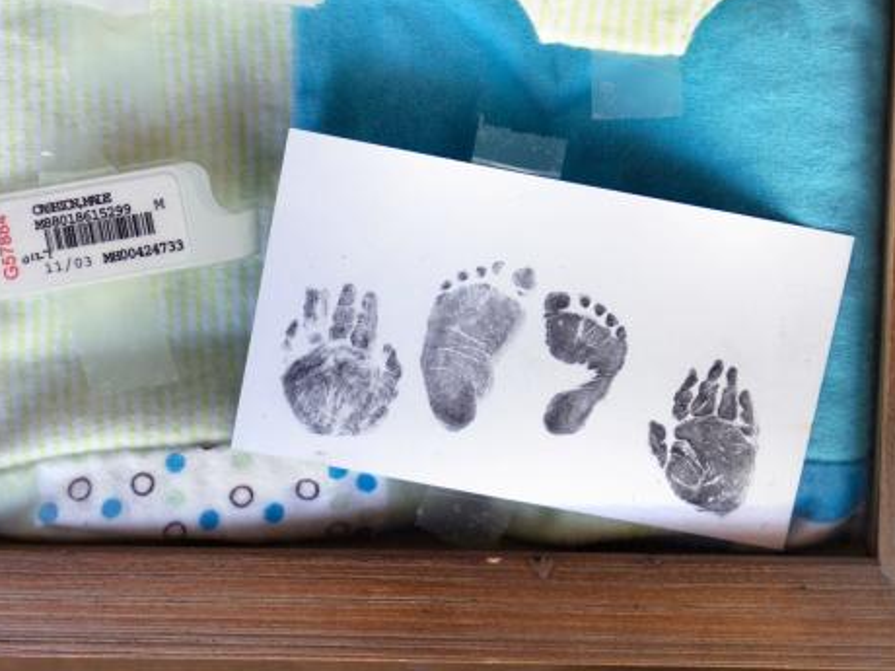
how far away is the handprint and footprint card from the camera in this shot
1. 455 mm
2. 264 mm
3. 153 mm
1.
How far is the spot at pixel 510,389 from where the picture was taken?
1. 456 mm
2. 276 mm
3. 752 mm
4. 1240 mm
1.
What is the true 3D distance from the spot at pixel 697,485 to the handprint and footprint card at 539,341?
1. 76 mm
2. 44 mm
2.
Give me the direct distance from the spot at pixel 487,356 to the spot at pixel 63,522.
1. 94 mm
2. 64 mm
1.
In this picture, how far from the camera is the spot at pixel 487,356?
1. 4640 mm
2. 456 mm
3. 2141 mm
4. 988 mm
2.
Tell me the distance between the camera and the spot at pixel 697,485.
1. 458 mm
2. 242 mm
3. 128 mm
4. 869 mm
1.
